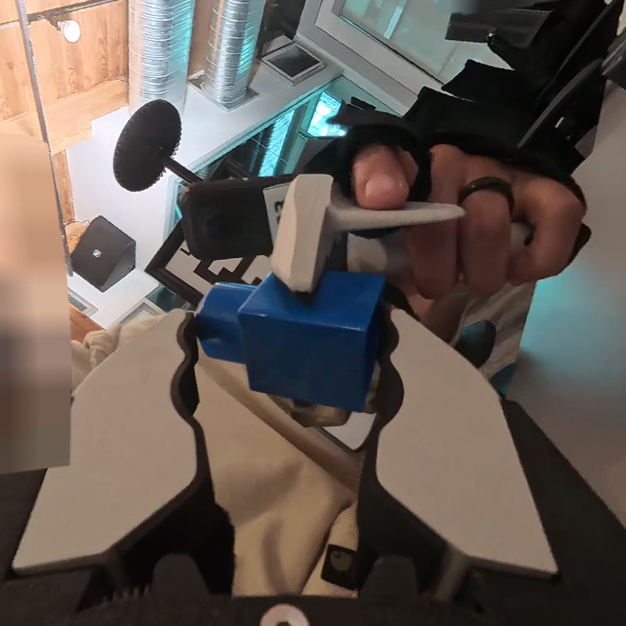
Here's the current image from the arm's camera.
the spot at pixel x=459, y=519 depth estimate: 6.5 cm.
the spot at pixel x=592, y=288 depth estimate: 34.4 cm.
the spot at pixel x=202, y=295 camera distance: 71.3 cm.
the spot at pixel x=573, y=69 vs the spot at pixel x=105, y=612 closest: The spot at pixel x=105, y=612.
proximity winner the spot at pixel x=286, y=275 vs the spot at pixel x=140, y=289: The spot at pixel x=286, y=275.
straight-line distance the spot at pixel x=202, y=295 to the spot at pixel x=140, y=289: 368.8 cm.
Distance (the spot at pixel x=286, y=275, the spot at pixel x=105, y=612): 8.6 cm.
